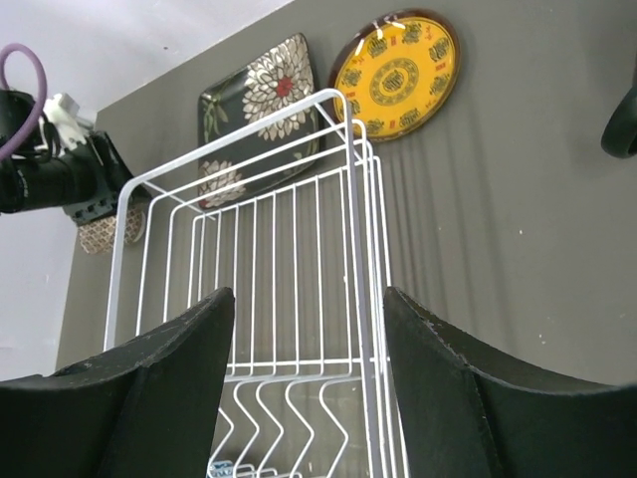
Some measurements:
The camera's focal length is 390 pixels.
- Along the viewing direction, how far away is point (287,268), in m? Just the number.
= 0.445
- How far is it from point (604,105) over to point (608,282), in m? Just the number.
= 0.142
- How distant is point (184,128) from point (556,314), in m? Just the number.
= 0.563
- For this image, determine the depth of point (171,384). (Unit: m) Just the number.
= 0.082
